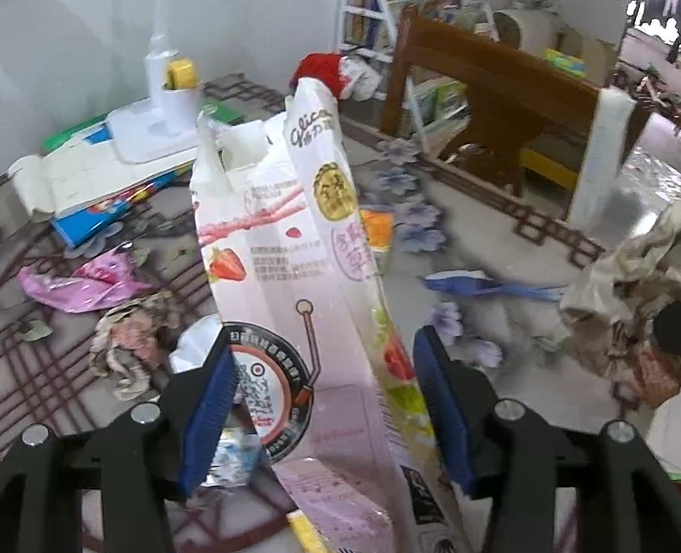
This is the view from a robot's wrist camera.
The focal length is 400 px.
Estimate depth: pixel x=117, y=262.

About 0.312 m

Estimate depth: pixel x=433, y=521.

About 0.087 m

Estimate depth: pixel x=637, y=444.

About 0.061 m

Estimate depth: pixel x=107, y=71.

About 0.538 m

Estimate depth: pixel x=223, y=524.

About 0.231 m

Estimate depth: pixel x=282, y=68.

About 0.884 m

